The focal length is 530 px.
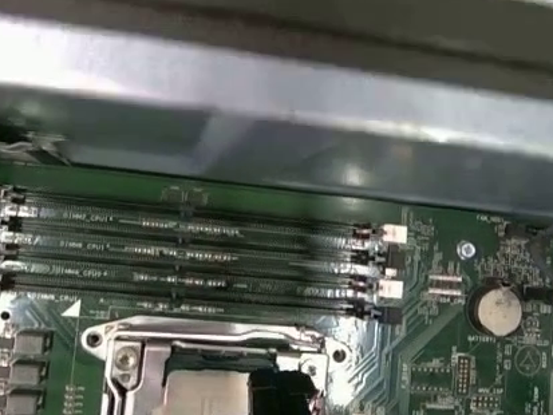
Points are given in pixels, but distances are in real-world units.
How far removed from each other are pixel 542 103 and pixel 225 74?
0.127 ft

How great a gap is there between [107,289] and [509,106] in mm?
163

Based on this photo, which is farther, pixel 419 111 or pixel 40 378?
pixel 40 378

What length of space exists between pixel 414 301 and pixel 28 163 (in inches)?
6.28

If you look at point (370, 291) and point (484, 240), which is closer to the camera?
point (370, 291)

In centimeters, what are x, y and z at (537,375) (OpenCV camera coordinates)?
(11.0, 7.1, 23.3)

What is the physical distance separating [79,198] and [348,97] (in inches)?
6.11

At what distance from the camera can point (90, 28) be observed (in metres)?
0.053

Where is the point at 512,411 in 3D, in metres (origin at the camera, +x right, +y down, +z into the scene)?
(0.098, 0.085, 0.230)

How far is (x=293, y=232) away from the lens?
0.209m

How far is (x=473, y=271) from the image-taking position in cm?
22.9

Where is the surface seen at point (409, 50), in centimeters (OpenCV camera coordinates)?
(1.5, -1.8, 6.1)

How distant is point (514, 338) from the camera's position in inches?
9.12

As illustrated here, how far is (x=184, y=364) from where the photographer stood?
0.194 meters

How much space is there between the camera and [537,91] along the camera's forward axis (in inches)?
2.57

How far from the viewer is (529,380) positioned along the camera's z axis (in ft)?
0.763

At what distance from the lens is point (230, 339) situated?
0.658 ft

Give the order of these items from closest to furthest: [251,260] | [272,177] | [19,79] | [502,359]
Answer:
1. [19,79]
2. [272,177]
3. [251,260]
4. [502,359]

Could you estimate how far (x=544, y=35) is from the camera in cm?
6.4

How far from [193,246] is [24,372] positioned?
7.3 cm

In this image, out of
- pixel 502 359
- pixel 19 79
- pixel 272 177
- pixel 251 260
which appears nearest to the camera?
pixel 19 79

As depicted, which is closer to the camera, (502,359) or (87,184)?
(87,184)
